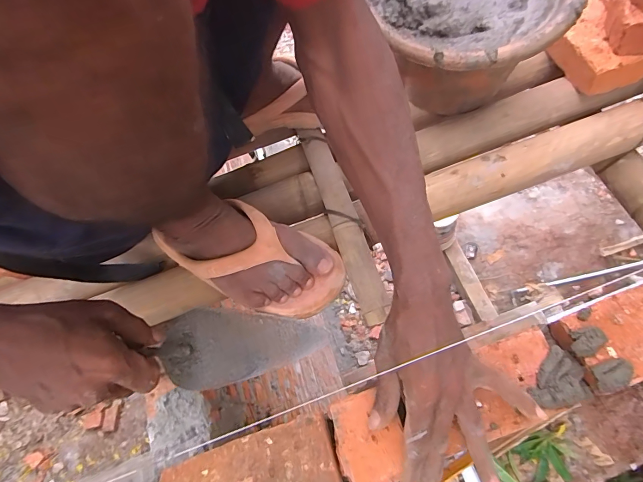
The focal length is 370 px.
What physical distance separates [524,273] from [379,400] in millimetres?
2582

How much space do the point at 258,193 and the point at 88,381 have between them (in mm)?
289

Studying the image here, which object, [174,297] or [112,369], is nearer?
[112,369]

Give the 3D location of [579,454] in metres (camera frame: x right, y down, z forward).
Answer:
(1.558, 1.290, 2.110)

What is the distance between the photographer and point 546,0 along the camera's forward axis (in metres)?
0.399

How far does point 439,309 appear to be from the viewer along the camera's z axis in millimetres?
320

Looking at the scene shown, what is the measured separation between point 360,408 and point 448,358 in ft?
0.347

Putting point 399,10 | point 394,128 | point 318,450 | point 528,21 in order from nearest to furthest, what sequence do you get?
point 394,128 → point 318,450 → point 528,21 → point 399,10

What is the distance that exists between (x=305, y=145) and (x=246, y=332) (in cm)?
27.2

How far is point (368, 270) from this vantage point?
43.6 cm

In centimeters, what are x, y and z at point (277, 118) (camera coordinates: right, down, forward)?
(-6.1, -17.6, 53.5)

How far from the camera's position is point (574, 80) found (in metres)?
0.484

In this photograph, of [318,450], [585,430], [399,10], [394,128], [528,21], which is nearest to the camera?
[394,128]

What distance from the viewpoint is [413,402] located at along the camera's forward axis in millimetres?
298

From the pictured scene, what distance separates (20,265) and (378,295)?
14.82 inches

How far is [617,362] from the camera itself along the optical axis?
33.1 cm

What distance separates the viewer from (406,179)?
31.6 centimetres

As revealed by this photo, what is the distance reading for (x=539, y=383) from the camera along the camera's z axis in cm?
33.3

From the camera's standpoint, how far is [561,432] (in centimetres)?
218.8

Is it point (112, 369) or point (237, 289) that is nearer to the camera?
point (112, 369)

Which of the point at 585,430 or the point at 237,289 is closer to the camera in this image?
the point at 237,289

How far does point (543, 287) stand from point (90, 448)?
3092 mm

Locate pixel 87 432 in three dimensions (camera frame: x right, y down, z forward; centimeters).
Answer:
(-141.2, 116.6, 236.5)
